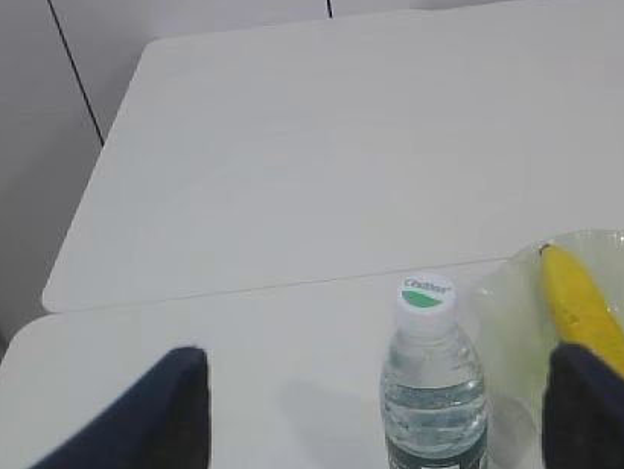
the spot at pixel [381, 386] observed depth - 40.8 cm
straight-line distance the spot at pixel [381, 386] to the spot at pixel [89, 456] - 33.1 cm
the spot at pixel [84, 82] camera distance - 117.0 cm
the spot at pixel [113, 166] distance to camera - 83.8 cm
